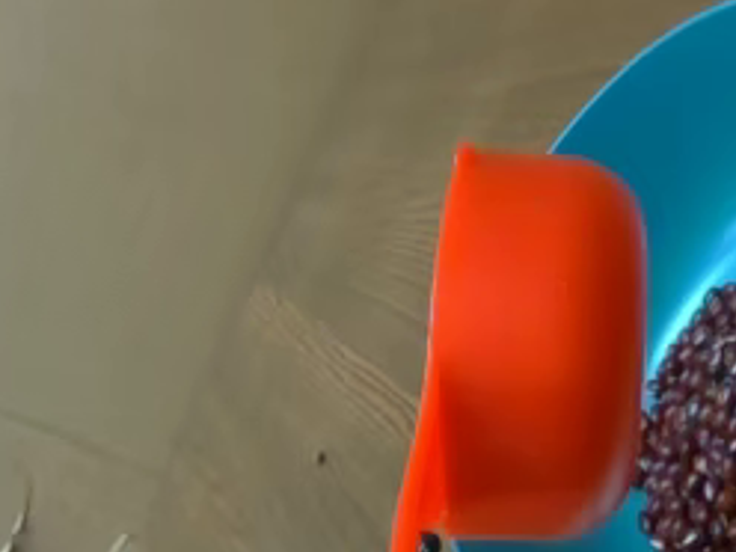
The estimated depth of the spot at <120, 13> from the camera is 90 cm.
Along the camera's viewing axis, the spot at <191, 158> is 95 cm out.
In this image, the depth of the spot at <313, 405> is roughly 69 cm.
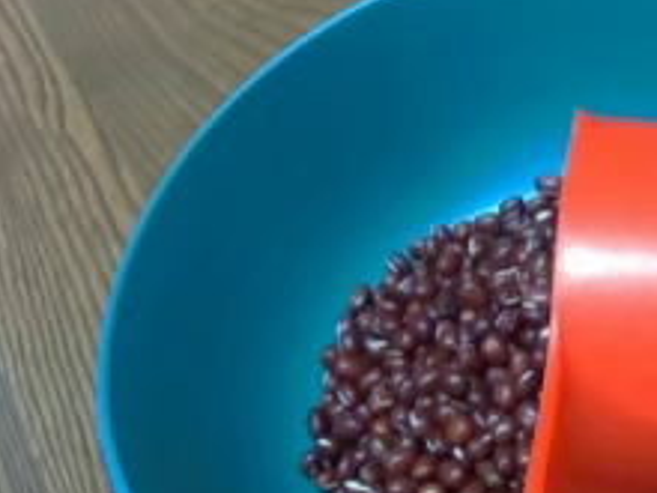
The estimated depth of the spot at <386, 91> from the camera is 25 cm.
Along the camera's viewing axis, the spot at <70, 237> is 40 cm out.
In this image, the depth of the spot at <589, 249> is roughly 13 cm.
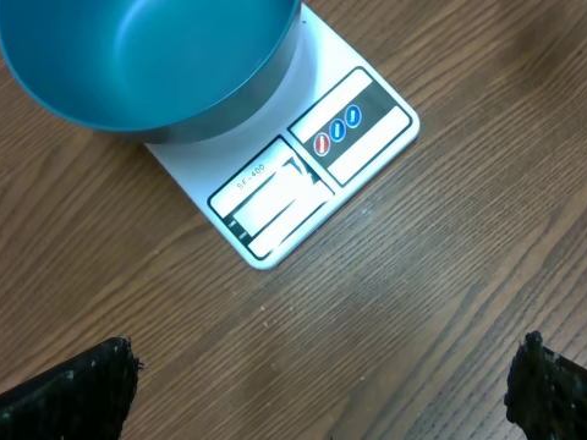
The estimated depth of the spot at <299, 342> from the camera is 26 cm.
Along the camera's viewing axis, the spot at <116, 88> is 27 cm out.
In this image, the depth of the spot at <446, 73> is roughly 28 cm.
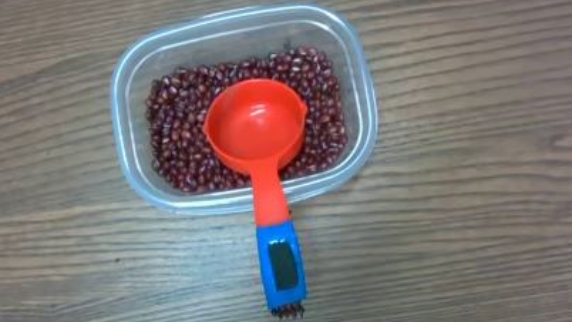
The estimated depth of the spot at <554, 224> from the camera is 34 cm.
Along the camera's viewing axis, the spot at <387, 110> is 35 cm out.
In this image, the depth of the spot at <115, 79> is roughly 28 cm.
